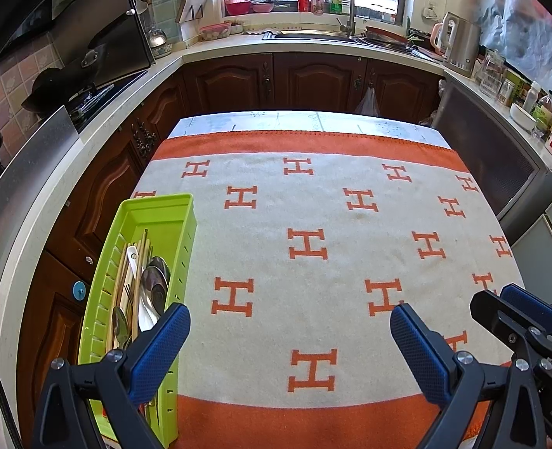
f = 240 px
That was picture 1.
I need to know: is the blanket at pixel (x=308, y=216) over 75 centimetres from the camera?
no

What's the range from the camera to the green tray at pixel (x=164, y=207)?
30.2 centimetres

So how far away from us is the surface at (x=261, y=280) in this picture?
26.6 centimetres

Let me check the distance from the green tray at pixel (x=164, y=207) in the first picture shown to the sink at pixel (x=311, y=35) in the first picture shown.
114.1 centimetres

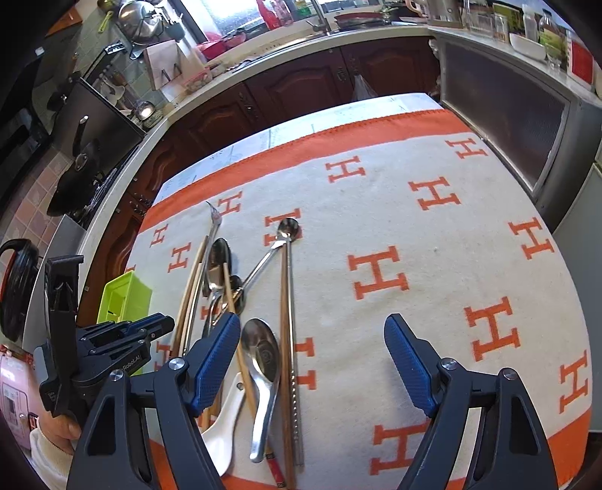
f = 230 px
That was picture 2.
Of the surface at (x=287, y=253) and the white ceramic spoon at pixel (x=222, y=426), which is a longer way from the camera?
the surface at (x=287, y=253)

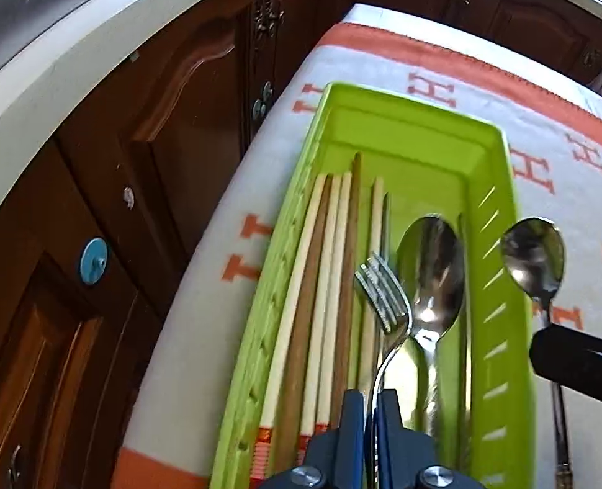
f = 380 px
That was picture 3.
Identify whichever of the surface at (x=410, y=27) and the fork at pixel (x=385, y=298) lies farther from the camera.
the surface at (x=410, y=27)

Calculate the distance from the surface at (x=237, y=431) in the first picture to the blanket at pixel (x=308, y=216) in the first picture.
27.6 centimetres

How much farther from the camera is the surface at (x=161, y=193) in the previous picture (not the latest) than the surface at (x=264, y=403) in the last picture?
33.1 centimetres

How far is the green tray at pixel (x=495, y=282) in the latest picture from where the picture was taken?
17.8 centimetres

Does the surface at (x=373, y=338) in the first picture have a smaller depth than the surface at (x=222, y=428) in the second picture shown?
no

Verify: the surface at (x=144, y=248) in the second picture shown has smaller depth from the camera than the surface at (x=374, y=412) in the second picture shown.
no

